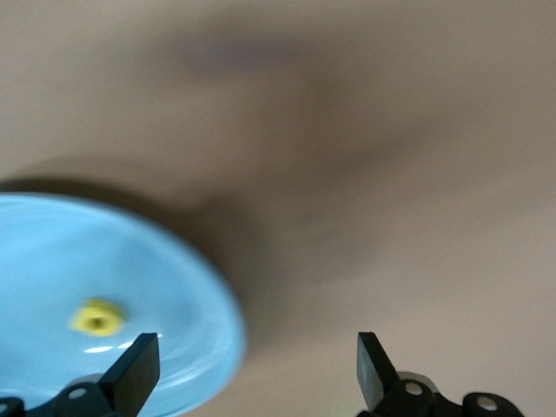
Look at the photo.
Prompt: what in-plane offset gets the end effector aligned with the blue plate @ (70, 251) in the wrist cam view
Reply in plain English.
Response: 107 mm to the left and 38 mm up in the end effector's frame.

Prompt: Please tell me the depth of the blue plate @ (70, 251) as seen from the camera. Tell me briefly.
Response: The camera is 186 mm from the blue plate @ (70, 251).

